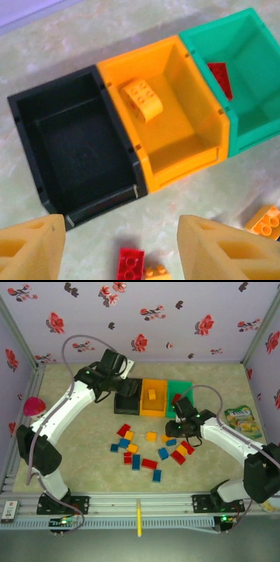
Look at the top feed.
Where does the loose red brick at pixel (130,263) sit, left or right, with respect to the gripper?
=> Should be right.
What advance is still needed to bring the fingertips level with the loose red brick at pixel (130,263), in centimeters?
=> Around 11.0 cm forward.
